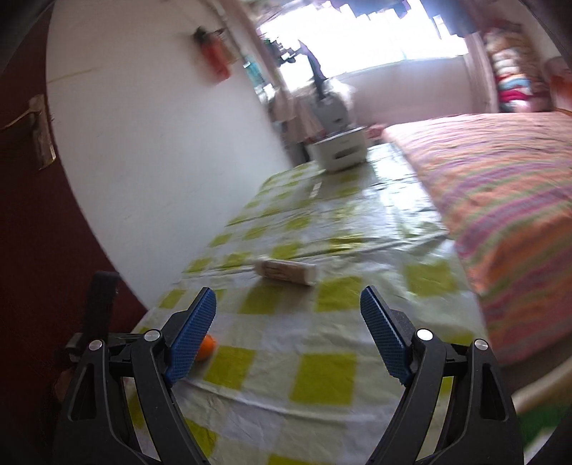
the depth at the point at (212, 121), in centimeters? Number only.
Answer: 97.5
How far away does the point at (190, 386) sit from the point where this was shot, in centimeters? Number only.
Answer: 19.4
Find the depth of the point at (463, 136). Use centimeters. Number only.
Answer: 57.1
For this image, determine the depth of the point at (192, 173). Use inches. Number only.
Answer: 32.7
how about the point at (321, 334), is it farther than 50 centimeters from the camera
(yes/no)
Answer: no
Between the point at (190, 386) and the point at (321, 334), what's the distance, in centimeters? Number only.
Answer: 16.9
